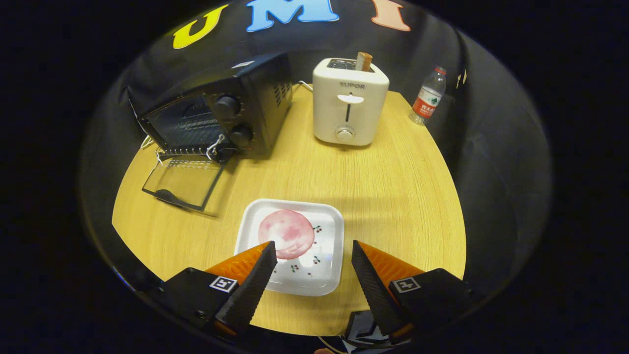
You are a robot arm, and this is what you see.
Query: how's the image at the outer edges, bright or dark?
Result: dark, fisheye vignette
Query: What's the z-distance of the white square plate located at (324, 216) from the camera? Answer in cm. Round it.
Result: 24 centimetres
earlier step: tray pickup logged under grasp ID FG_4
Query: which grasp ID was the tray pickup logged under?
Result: FG_4
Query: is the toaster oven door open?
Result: yes, it's open
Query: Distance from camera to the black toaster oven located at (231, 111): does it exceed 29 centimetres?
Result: no
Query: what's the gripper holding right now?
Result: Nothing, the jaws are open and empty.
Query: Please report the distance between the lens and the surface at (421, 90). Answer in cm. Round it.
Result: 29 centimetres
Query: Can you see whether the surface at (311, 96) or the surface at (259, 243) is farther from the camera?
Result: the surface at (311, 96)
